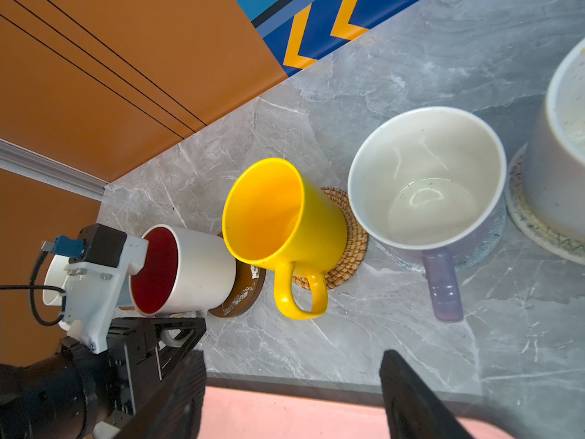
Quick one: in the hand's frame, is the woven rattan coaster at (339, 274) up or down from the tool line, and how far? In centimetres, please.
Down: 7 centimetres.
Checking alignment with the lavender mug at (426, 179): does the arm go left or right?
Right.
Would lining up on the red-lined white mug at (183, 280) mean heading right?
No.
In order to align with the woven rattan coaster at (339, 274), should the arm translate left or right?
Right.
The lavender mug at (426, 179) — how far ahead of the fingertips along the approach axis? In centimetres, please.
About 16 centimetres.
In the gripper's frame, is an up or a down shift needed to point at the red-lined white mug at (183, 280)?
Down.
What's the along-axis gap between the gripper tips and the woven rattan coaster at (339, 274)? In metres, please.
About 0.14 metres.
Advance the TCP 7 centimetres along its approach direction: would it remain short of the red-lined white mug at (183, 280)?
Yes.
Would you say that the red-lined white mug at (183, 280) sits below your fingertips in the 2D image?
No.
